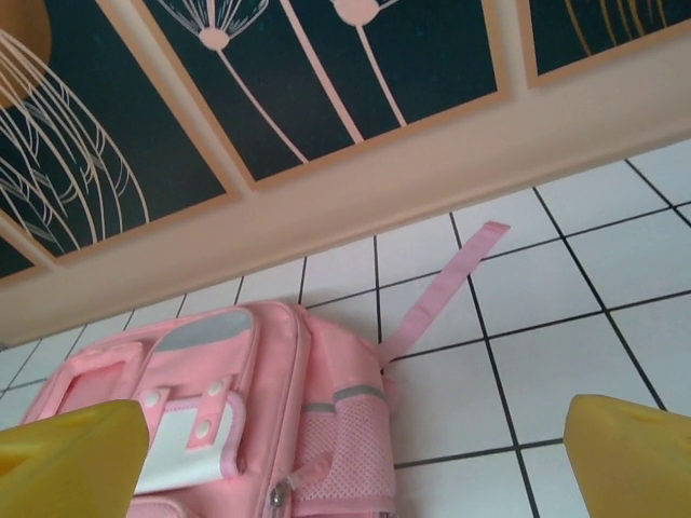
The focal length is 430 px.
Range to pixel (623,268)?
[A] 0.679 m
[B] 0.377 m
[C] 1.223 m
[B]
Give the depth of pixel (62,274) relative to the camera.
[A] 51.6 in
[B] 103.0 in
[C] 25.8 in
[C]
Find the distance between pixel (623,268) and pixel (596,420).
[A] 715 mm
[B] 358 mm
[B]
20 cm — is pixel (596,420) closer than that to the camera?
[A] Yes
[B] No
[A]
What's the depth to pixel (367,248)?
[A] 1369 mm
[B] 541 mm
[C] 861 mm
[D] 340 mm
[B]
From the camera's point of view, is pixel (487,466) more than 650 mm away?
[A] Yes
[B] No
[B]
